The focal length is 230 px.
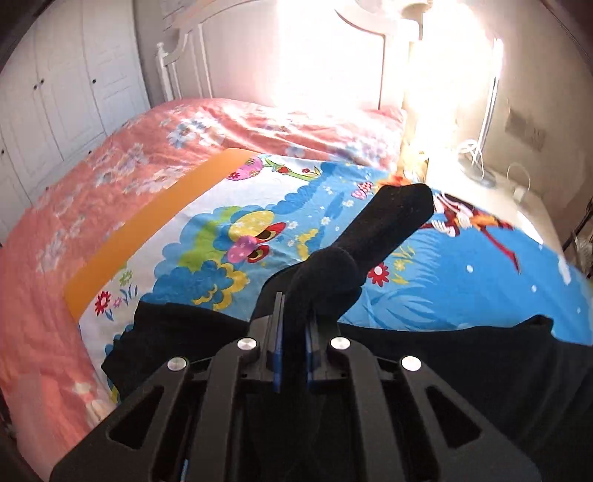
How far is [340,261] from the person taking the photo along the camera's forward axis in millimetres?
98

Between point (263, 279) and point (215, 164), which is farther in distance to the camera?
point (215, 164)

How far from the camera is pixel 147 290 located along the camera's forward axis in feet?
0.96

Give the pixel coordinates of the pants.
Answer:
(481, 363)

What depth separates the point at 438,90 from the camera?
0.51 m

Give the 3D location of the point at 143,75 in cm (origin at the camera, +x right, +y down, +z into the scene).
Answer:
(-122.5, -135.4, 114.4)

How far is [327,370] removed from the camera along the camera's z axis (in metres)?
0.07

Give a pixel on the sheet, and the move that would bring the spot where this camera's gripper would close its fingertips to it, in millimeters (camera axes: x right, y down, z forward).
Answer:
(259, 207), offset (-65, -101, 284)

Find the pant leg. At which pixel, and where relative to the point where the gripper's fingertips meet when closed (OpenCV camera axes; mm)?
(370, 237), offset (36, -38, -26)

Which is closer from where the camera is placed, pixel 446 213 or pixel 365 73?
pixel 446 213

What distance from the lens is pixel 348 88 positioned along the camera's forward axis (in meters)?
0.66

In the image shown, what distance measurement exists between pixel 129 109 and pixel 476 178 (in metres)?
2.19

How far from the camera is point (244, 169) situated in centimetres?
49.8

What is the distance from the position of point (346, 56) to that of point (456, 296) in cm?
78.0

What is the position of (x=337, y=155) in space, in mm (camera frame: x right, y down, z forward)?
(102, -211, 511)

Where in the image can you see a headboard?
[296, 55]

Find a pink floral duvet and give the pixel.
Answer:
(111, 192)

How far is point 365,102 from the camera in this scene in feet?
2.17

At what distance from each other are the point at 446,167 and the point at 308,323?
0.70m

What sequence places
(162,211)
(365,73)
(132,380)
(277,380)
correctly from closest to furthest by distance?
(277,380), (132,380), (162,211), (365,73)

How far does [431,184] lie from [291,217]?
38.4cm

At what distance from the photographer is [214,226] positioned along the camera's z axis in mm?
376
